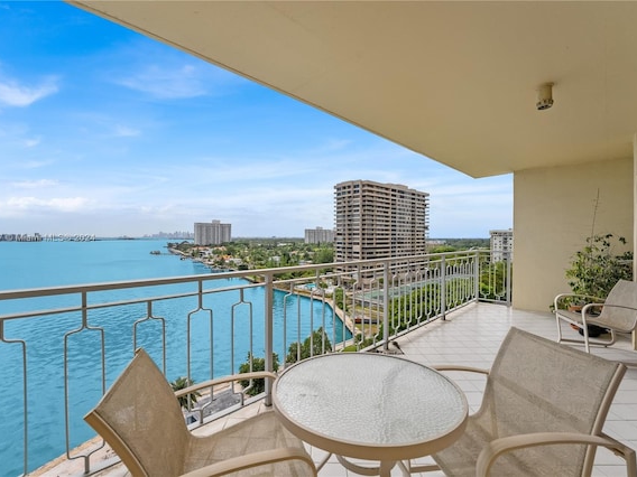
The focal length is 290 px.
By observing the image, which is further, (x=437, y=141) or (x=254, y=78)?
(x=437, y=141)

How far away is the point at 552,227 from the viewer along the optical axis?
5300 millimetres

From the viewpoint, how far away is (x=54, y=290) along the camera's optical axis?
155cm

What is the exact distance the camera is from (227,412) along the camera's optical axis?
7.54ft

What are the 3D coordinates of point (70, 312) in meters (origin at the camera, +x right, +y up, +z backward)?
(-1.42, -0.43, -1.64)

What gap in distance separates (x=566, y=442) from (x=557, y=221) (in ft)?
17.9

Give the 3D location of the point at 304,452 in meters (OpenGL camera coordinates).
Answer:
(-0.05, -0.73, -1.00)

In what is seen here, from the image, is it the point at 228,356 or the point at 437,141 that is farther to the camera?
the point at 437,141

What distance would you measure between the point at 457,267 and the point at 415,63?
4199 millimetres

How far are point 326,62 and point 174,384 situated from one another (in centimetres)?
273

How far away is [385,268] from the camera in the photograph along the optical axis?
377 cm

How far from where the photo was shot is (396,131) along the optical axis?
3519 millimetres

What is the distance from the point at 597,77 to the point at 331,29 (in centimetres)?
223

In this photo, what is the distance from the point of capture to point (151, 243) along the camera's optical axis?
781 cm

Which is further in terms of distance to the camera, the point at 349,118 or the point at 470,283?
the point at 470,283

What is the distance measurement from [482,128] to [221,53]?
296cm

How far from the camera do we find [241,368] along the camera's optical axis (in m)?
2.93

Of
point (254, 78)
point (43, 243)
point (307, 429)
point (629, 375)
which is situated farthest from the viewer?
point (43, 243)

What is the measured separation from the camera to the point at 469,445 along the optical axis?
138 cm

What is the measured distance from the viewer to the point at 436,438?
1026mm

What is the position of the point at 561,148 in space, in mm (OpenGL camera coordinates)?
(3428, 1278, -4265)

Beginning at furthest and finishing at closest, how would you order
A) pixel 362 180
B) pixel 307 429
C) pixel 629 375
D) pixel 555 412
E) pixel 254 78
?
1. pixel 362 180
2. pixel 629 375
3. pixel 254 78
4. pixel 555 412
5. pixel 307 429

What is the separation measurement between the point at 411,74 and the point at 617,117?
264cm
